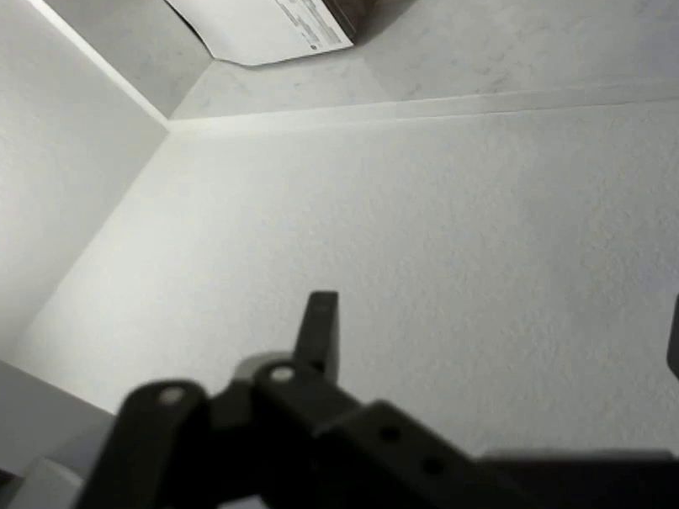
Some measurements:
From the viewpoint of this photo, the spot at pixel x=50, y=401 is 43 centimetres away.
From the viewpoint of this photo, the spot at pixel x=46, y=288 is 74 centimetres away.
From the viewpoint of this photo, the spot at pixel x=633, y=387 is 31 centimetres away.
From the viewpoint of this photo, the spot at pixel x=29, y=437 is 42 centimetres away.
